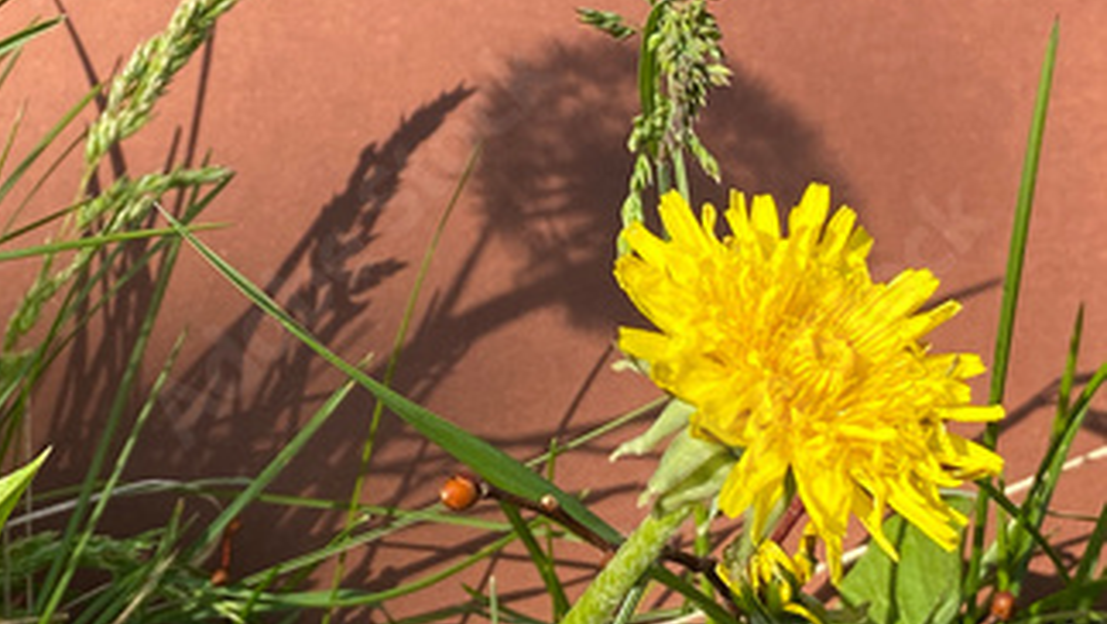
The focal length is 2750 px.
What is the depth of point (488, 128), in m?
0.406
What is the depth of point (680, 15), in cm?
29.1
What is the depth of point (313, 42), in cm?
40.8
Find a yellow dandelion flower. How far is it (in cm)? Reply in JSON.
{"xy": [807, 365], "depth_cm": 24.9}
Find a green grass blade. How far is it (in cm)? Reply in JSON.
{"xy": [416, 413], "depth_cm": 25.2}
